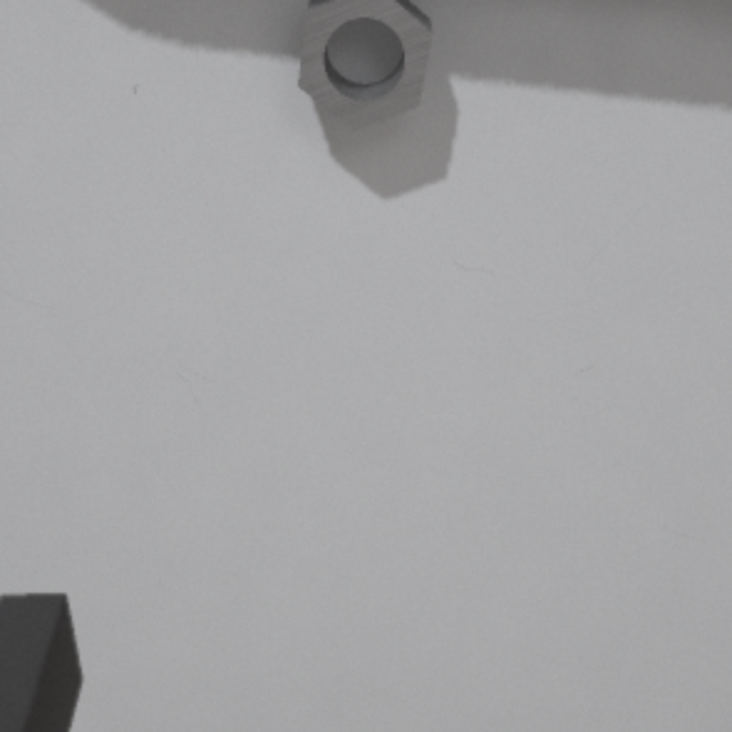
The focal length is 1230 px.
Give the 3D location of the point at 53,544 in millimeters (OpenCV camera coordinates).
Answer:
(-85, 48, 331)

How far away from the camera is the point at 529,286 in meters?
0.296

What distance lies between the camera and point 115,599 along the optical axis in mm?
339

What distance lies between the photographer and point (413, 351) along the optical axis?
0.304 metres

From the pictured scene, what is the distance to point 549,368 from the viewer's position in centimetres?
30.6

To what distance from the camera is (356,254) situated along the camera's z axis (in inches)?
11.52

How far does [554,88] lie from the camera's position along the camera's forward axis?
0.902 feet

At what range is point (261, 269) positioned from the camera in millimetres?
295

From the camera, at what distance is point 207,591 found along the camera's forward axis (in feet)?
1.109
